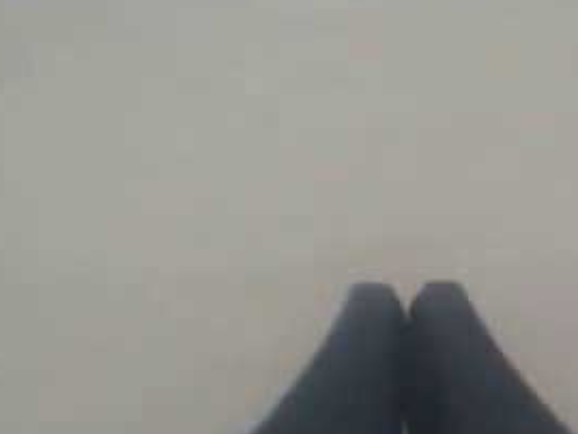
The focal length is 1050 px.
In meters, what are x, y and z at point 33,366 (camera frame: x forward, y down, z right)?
(0.389, 0.050, -0.087)

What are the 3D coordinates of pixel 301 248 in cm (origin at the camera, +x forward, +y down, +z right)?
(42.1, 1.2, 0.5)

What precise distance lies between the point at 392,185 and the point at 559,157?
0.075 m

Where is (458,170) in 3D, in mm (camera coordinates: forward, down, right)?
(451, -19, 73)

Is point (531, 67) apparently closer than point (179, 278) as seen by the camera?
No

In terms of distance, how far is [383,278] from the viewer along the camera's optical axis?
1.323 feet

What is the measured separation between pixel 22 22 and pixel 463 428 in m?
0.556

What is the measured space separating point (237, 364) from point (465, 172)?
0.136 m

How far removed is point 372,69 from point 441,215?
123mm

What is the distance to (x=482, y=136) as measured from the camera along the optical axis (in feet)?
1.540

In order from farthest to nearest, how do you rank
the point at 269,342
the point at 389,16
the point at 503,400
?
the point at 389,16
the point at 269,342
the point at 503,400

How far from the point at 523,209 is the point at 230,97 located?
0.537 ft

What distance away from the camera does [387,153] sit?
467 millimetres

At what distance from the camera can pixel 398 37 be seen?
1.804ft

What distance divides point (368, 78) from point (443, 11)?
78 mm

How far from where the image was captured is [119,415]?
14.40 inches

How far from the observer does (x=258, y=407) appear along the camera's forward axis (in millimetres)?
361

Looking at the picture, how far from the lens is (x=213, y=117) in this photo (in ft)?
1.657

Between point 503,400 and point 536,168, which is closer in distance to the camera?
point 503,400

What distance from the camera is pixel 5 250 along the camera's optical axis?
442 mm

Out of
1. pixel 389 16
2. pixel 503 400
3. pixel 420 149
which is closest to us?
pixel 503 400

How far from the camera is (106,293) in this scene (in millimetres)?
414
